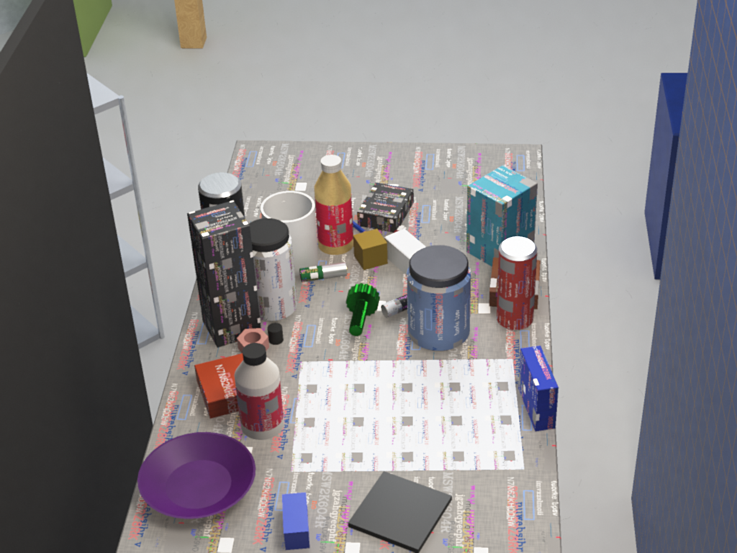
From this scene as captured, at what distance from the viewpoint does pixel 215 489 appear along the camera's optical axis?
1.648 m

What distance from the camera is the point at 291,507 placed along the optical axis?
1584 mm

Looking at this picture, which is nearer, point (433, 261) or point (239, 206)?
point (433, 261)

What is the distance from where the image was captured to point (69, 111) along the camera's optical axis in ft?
7.111

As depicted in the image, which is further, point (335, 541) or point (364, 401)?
point (364, 401)

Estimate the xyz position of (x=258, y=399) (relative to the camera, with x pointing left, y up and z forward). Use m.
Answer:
(0.142, -0.157, 1.675)

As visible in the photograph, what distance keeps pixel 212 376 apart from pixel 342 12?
10.050 ft

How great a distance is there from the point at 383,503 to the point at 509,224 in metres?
0.523

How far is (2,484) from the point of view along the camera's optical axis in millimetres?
1896

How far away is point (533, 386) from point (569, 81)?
267.4 cm

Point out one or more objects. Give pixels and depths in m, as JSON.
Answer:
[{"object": "jar", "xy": [438, 297], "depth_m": 1.779}]

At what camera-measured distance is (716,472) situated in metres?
1.835

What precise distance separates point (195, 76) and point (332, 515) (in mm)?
2914

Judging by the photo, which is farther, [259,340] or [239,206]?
[239,206]

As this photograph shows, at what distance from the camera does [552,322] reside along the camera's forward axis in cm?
327.0

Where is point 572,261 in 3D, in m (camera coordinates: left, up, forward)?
(-0.541, 0.039, 3.464)

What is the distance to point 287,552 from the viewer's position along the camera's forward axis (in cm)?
156.9

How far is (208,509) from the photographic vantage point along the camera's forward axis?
1.615m
